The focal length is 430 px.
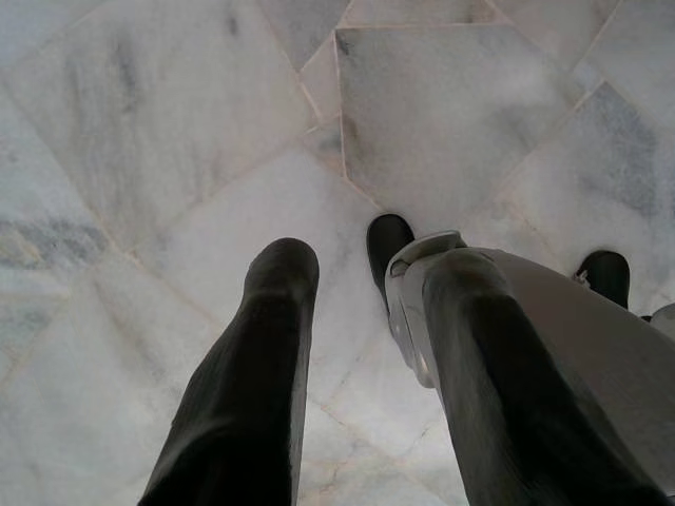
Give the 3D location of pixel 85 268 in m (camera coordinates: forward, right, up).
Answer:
(0.649, -0.385, -0.021)

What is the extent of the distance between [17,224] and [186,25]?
1.278ft

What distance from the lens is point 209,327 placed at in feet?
2.130

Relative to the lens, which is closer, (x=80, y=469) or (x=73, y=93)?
(x=73, y=93)

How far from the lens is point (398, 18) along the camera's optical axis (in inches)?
23.48

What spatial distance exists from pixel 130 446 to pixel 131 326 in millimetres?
197

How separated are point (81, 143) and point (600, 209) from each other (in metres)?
0.759

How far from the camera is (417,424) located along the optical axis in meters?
0.651

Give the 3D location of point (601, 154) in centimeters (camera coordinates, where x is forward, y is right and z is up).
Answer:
(60.4, 37.0, 14.2)

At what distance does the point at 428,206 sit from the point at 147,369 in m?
0.493

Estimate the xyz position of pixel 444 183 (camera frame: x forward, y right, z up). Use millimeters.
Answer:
(615, 149, 101)

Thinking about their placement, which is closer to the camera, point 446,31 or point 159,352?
point 446,31

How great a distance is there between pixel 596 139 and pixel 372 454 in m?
0.567

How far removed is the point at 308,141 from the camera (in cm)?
61.5

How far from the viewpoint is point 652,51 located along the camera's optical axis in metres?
0.588

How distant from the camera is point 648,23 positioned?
0.585 m

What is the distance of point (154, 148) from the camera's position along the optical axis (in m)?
0.625

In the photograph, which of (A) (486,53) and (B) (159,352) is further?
(B) (159,352)

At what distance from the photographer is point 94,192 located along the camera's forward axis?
0.636 meters

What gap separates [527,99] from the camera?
0.601 m

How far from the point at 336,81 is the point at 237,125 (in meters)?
0.155
